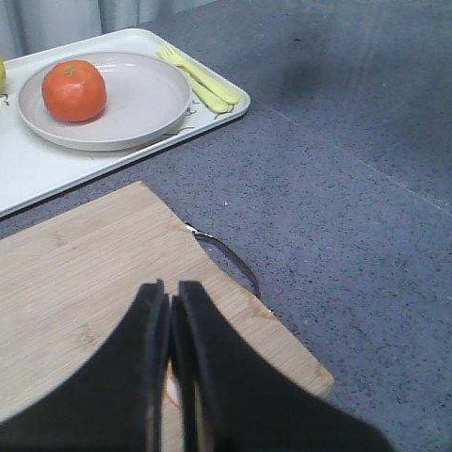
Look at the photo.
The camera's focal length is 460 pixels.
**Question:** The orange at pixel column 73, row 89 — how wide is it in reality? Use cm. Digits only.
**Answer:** 6.8

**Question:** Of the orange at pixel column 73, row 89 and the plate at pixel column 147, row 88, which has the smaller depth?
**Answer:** orange

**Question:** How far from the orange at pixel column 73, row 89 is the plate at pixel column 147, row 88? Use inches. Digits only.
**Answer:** 4.9

